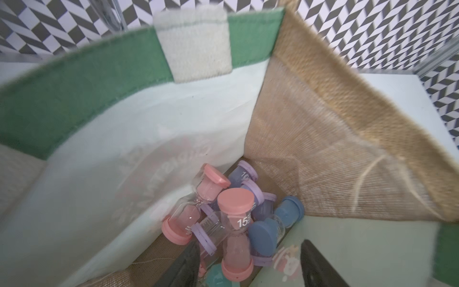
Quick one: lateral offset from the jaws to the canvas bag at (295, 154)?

right: 6.5 centimetres

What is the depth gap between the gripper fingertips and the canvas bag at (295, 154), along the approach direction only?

roughly 10.4 centimetres

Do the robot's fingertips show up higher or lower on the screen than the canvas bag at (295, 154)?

lower

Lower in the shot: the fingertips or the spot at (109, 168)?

the fingertips

